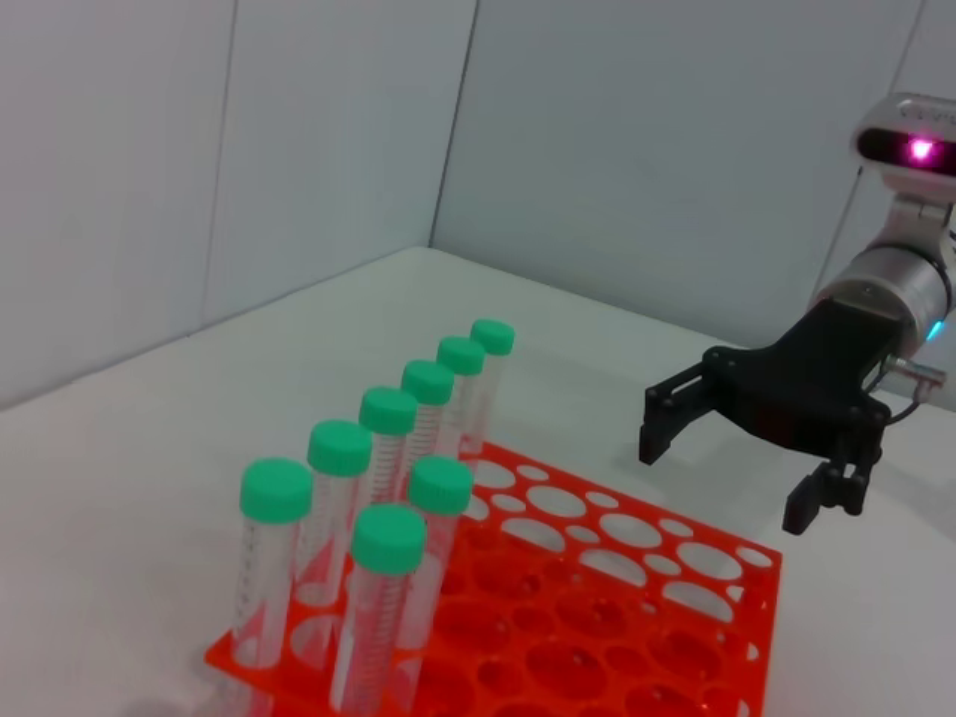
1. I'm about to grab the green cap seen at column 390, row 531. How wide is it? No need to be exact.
21mm.
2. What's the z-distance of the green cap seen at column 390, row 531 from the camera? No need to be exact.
257mm.
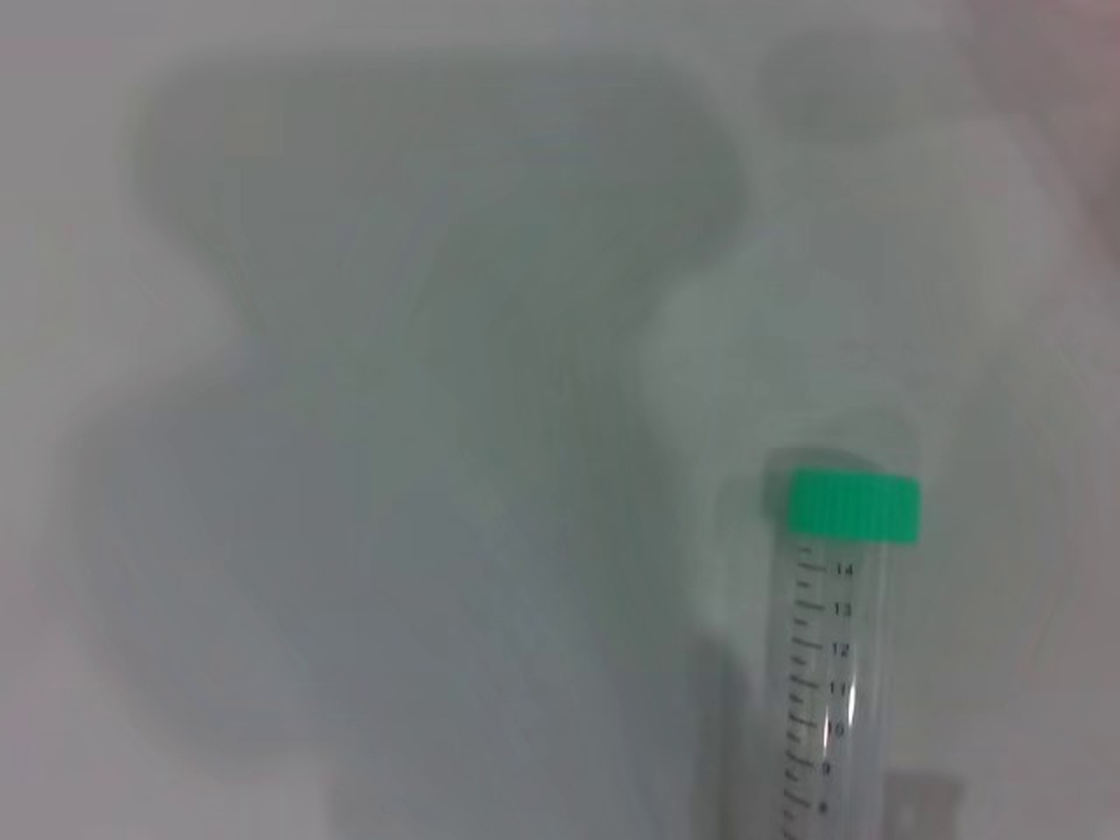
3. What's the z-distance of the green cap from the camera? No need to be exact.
190mm.
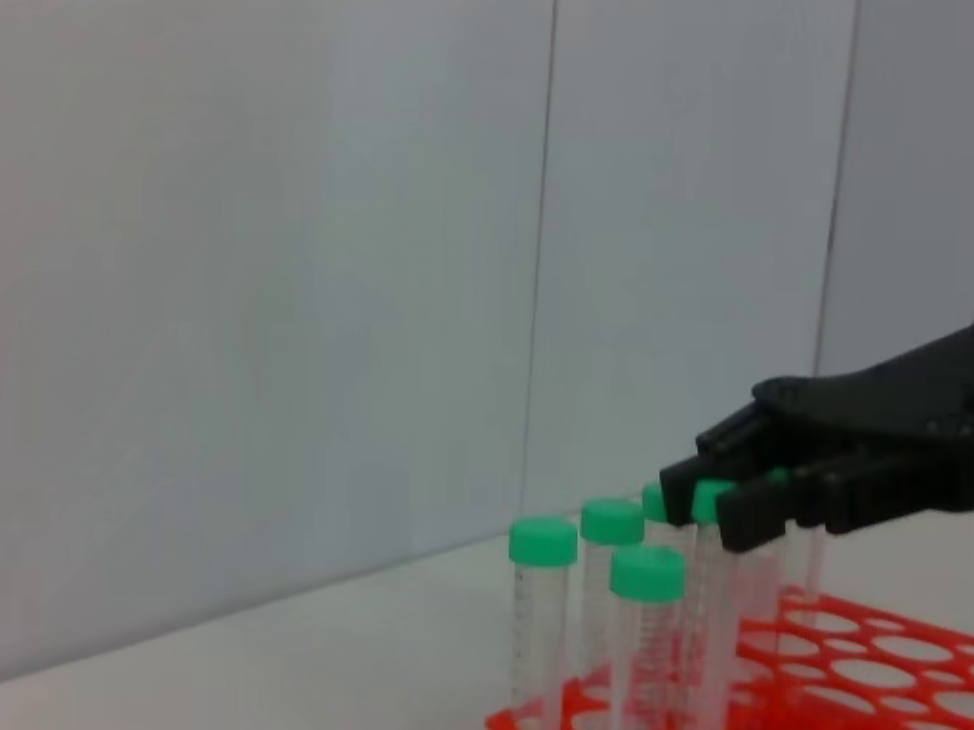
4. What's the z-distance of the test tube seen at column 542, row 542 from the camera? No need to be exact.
351mm.
